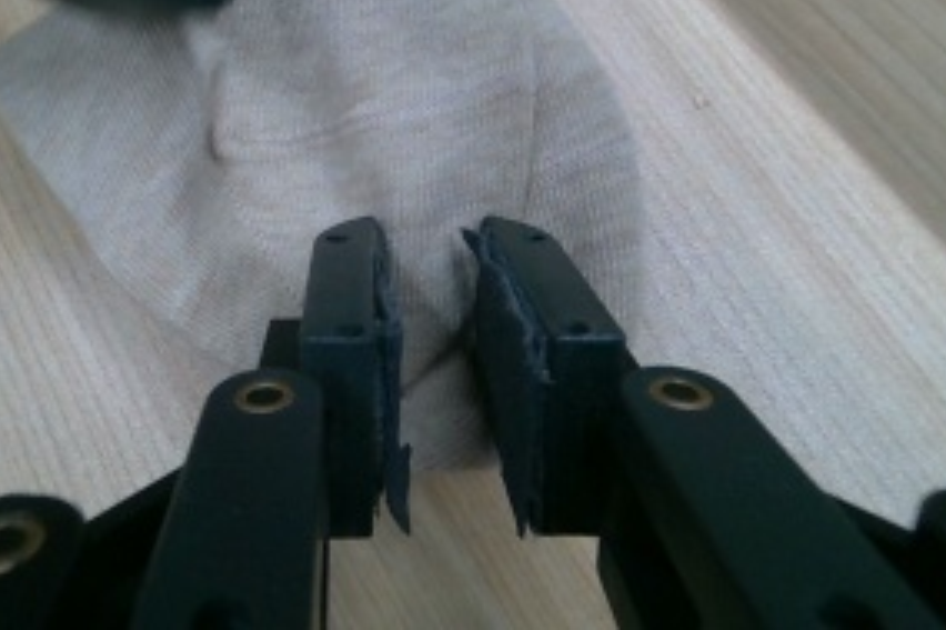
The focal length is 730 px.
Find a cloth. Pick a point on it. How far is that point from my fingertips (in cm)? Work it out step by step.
Where the fingertips would meet: at (426, 272), depth ≈ 11.2 cm
Cloth: at (388, 91), depth ≈ 9.1 cm
Ahead = object depth - fingertip depth = 9.1 - 11.2 = -2.1 cm
Right of the fingertips ≈ -0.6 cm
Down from the fingertips ≈ -2.4 cm
Distance = sqrt(ahead^2 + right^2 + down^2) = sqrt((-2.1)^2 + (-0.6)^2 + (-2.4)^2) = 3.2 cm
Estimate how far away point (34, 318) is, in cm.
12.2
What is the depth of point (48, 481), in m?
0.114
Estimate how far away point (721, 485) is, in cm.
5.4
